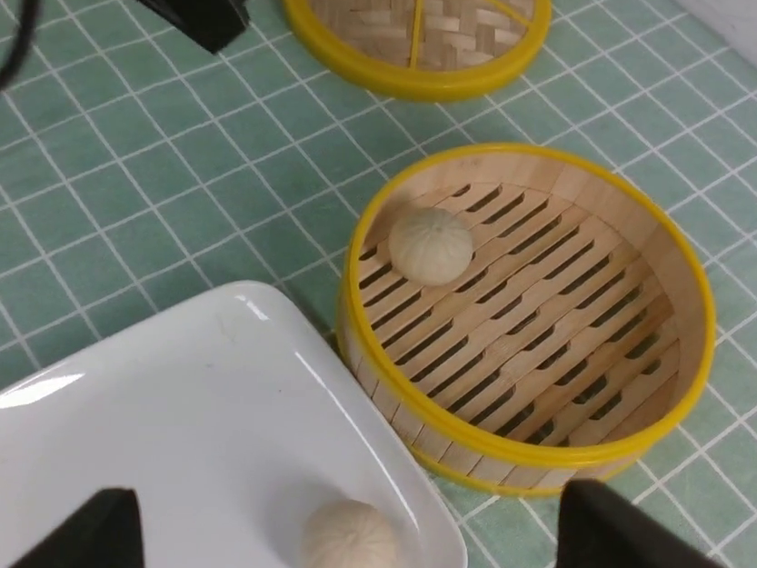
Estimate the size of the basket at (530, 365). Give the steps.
Physical size: about 22.7 cm
Edges: (407, 169), (637, 456)
Size in pixels = sqrt((637 - 407)^2 + (456 - 169)^2) = 368 px
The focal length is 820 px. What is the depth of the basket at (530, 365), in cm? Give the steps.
Distance = focal length * physical size / size in pixels = 820 * 22.7 / 368 = 50.6 cm
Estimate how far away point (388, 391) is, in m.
0.475
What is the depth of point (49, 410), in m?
0.496
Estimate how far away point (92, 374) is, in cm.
50.8
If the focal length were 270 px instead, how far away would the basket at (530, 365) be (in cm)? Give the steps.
Distance = focal length * physical size / size in pixels = 270 * 22.7 / 368 = 16.7 cm
